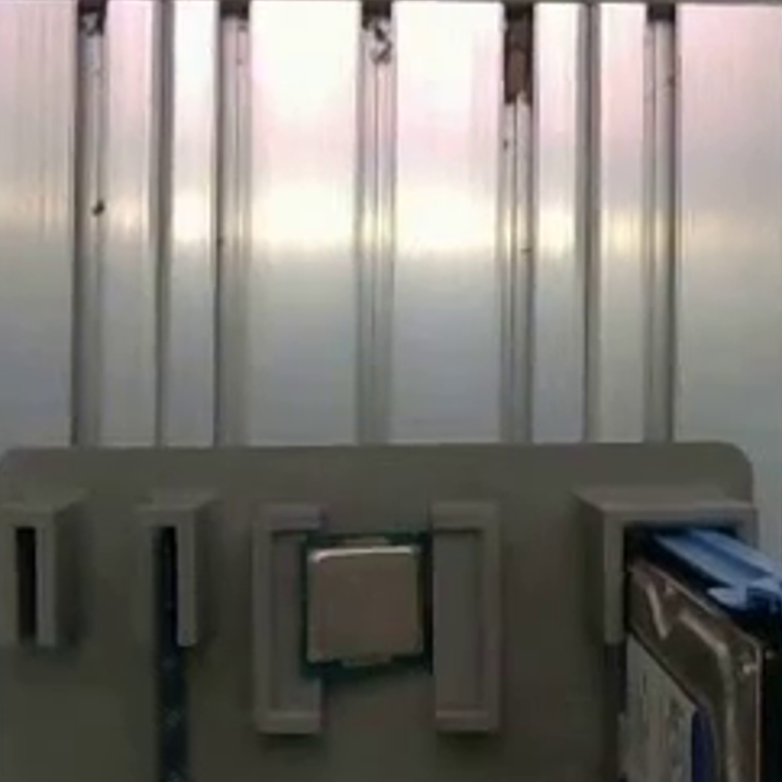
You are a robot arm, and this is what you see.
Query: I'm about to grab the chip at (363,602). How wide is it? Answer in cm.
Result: 3.1 cm
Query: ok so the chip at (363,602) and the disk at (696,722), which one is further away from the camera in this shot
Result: the chip
